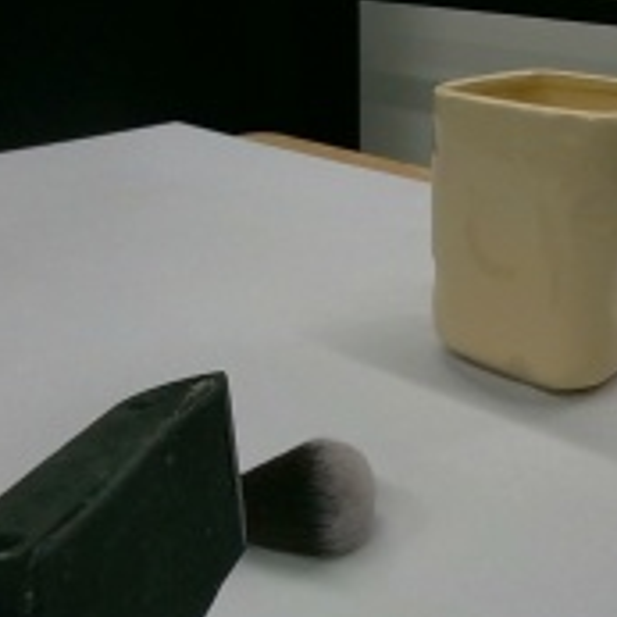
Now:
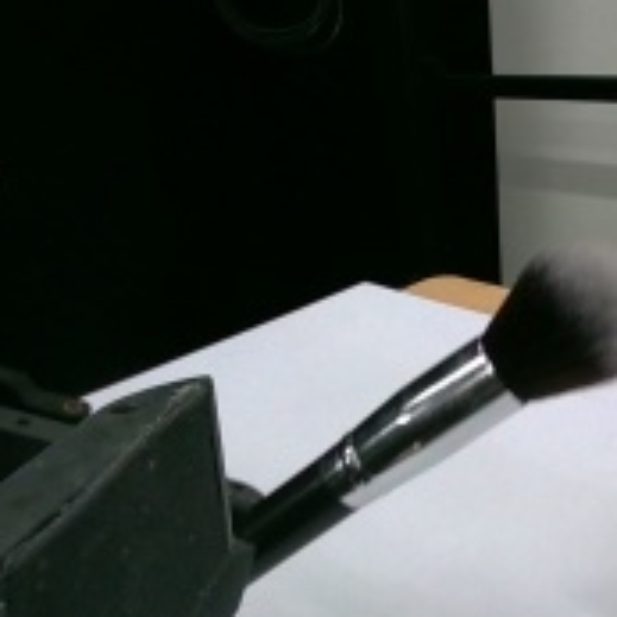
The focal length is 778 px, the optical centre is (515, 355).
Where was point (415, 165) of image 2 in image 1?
[271, 65]
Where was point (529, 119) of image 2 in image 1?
[396, 34]
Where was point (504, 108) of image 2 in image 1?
[369, 13]
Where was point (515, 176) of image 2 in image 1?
[379, 93]
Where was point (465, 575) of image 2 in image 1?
[204, 318]
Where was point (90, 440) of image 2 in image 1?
on the gripper
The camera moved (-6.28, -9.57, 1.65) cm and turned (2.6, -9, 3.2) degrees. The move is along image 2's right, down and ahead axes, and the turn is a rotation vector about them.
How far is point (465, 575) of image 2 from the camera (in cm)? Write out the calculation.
In image 1: (204, 318)
Lens distortion: small
Without the rotation = (204, 318) rotated by (-2.6, 9, -3.2) degrees = (338, 368)
Disparity in y = 368 - 575 = -207 px
Pixels from centre = 368 - 355 = 13 px
Depth = (focal length * move down - pixels from centre * move ahead) / disparity = (778 * (-9.57) - 13 * 1.65) / (-207) = (-7445.46 - 21.45) / (-207) = -7466.91 / (-207) = 36.1 cm
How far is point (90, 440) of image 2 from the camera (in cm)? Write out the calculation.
In image 1: it moves with the camera, so can't triangulate
Depth ~ 7.4 cm
